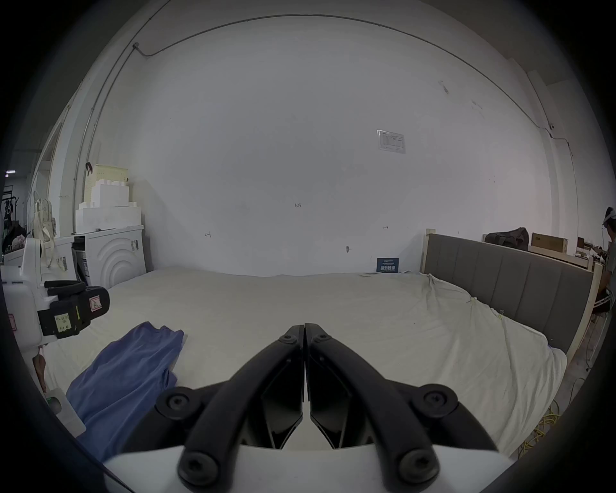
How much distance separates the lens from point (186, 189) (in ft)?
3.652

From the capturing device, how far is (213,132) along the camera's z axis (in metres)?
1.050

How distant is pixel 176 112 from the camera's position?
993 mm

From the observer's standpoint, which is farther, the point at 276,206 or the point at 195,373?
the point at 276,206

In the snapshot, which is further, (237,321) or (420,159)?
(420,159)

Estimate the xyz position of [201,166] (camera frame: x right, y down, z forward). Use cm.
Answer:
(-77.5, -57.8, 109.1)

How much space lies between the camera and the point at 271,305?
742 mm

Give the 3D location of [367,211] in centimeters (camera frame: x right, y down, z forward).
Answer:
(39.3, -23.5, 116.4)

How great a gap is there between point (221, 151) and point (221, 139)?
104mm

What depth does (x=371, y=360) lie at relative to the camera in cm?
41.7

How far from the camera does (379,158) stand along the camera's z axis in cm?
110.7

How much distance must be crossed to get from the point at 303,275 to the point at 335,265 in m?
0.229

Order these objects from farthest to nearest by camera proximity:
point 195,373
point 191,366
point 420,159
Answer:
point 420,159 → point 191,366 → point 195,373

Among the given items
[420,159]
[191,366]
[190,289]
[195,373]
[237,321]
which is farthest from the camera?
[420,159]

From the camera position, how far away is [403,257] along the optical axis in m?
1.216

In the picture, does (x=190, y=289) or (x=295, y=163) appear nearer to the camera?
(x=190, y=289)

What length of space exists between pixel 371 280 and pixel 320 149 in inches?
35.29

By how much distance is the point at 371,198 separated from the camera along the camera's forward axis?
1.152 m

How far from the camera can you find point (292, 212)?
3.797 ft

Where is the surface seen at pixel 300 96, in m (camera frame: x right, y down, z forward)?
(-0.056, -1.079, 1.021)

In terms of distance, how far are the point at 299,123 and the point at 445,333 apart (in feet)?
4.571

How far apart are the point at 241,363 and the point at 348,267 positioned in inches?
37.41

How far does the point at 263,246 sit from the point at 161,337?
846mm
